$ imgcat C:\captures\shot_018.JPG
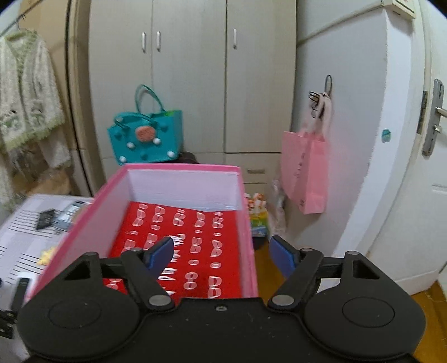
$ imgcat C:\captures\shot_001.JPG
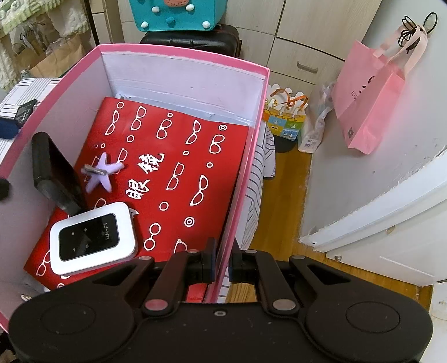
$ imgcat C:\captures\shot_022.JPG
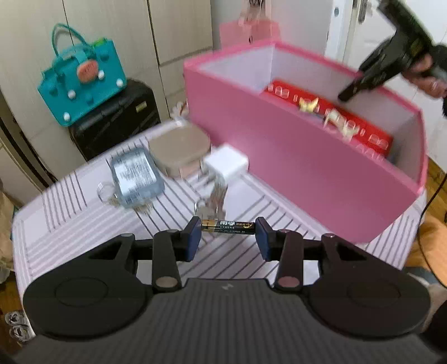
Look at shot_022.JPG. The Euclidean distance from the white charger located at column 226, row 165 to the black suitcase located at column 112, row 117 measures 627 mm.
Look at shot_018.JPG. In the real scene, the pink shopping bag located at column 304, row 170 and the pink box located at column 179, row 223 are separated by 557 mm, point to point.
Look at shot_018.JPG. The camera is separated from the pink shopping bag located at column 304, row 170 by 735 mm.
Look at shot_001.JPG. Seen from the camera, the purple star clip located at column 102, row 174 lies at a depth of 218 mm.
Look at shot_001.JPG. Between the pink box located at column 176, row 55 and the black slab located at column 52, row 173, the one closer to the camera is the black slab.
